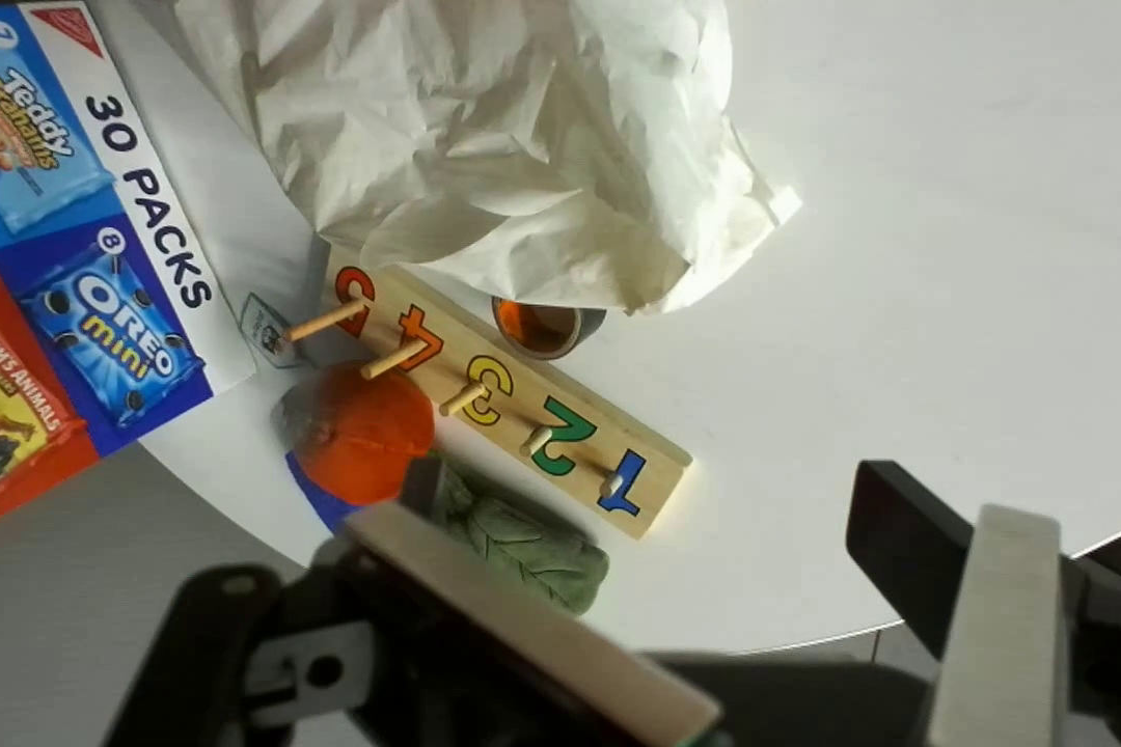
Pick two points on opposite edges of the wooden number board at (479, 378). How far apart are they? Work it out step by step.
Physical size ~ 20.9 cm
Opposite edges: (332, 283), (669, 501)
Size in the image = sqrt((669 - 332)**2 + (501 - 283)**2) = 401 px
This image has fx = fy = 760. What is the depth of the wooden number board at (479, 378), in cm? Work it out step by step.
Distance from the camera = focal length * physical size / size in the image = 760 * 20.9 / 401 = 39.6 cm
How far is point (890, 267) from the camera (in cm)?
28.8
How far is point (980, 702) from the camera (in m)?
0.076
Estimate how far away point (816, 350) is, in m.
0.313
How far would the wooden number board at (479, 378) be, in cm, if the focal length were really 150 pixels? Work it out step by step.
Distance from the camera = focal length * physical size / size in the image = 150 * 20.9 / 401 = 7.8 cm
